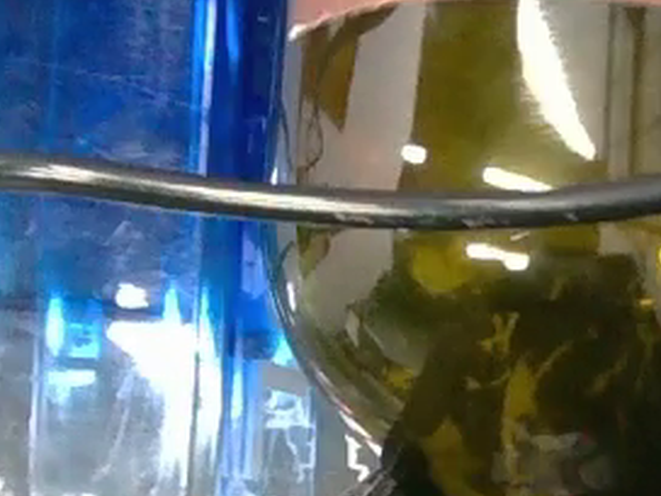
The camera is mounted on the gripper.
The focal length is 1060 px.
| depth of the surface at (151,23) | 7 in |
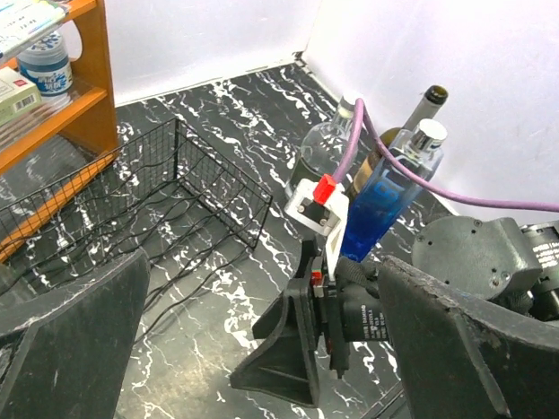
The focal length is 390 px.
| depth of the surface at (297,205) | 12 in |
